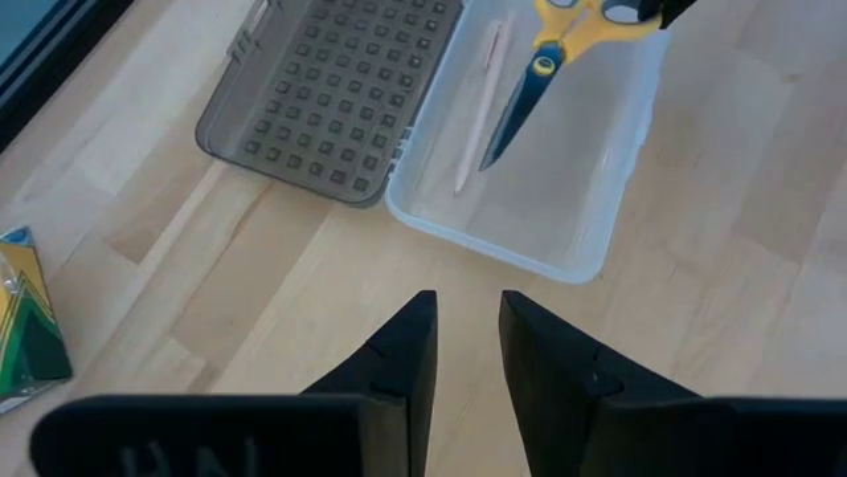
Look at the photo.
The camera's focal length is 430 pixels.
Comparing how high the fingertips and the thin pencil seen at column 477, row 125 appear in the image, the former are lower.
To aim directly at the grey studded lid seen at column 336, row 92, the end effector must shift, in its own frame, up.
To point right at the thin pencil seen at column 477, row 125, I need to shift 2.4 cm to the right and 3.0 cm up.
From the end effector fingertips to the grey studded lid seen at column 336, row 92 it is 25.3 cm.
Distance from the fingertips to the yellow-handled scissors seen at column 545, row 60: 18.3 cm.
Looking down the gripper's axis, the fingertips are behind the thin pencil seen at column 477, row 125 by 21.8 cm.
